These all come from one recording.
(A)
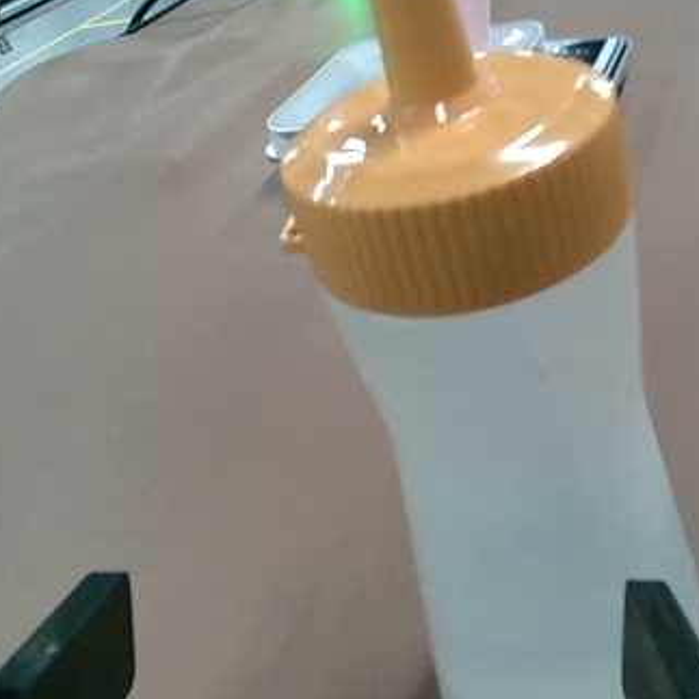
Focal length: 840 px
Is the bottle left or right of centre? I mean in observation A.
right
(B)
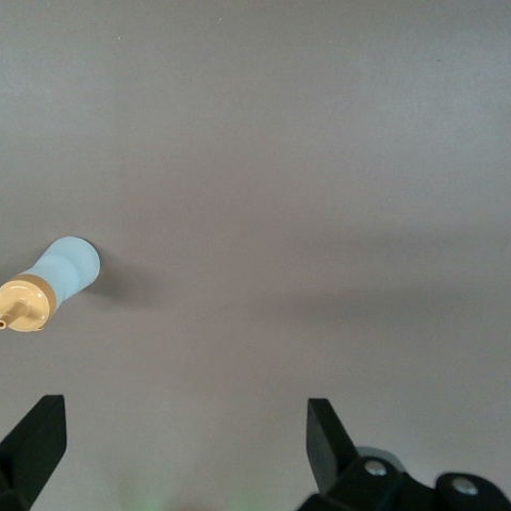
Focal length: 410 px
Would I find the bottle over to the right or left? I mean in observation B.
left
